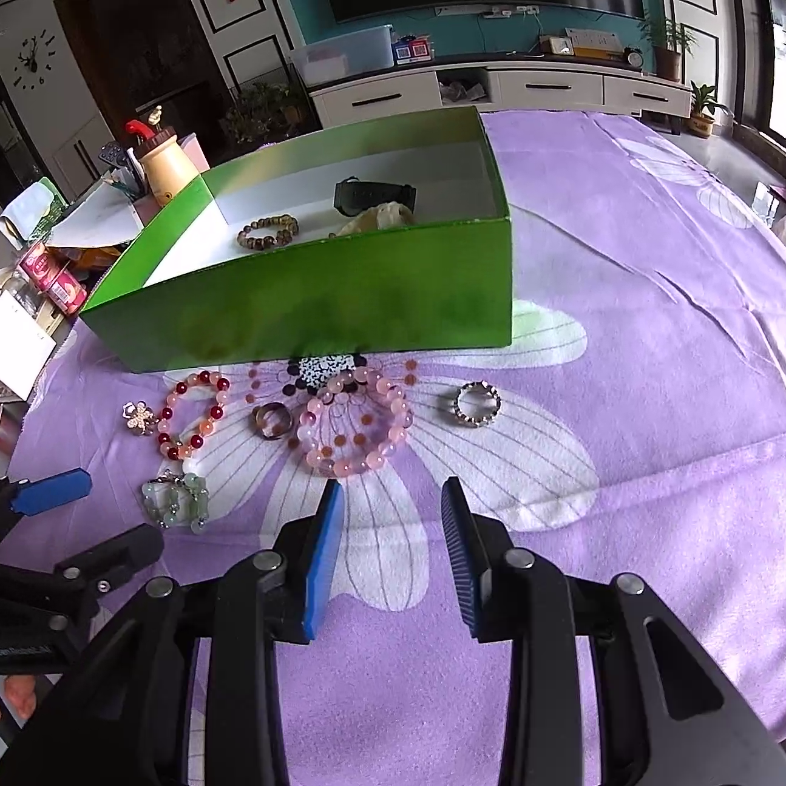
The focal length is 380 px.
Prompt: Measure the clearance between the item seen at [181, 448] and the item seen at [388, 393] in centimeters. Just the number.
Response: 5

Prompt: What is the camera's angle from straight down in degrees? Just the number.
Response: 37

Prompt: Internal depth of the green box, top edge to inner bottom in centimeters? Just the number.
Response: 7

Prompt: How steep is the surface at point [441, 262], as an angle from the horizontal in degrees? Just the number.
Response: 89

